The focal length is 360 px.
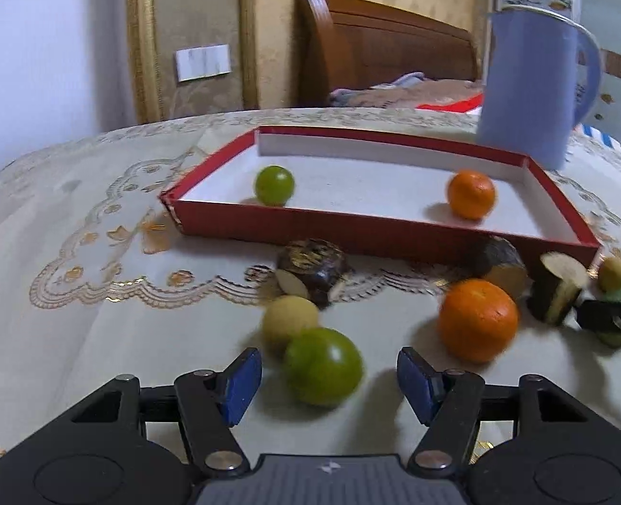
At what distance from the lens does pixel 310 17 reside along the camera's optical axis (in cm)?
105.7

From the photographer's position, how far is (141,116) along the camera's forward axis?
2.638ft

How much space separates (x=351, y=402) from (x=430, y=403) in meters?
0.062

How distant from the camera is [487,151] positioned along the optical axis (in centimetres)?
35.2

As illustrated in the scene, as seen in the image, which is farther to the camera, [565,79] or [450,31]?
[450,31]

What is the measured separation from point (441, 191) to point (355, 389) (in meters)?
0.241

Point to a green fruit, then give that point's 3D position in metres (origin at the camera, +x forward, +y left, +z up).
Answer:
(324, 366), at (0.136, -0.005, -0.045)

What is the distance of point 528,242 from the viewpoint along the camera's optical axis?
0.201 m

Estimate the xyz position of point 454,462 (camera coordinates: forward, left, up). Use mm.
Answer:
(55, -27, -40)

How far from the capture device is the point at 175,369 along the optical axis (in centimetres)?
16.3

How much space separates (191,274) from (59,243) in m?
0.155

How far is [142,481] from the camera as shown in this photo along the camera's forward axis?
0.049 metres

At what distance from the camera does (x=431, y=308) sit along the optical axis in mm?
198

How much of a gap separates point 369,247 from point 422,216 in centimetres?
7.7

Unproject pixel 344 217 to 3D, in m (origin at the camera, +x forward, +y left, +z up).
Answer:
(0.219, -0.021, 0.022)

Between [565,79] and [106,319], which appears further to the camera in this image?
[565,79]

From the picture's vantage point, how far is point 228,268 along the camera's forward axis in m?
0.232

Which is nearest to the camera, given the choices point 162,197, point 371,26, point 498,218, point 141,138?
point 162,197
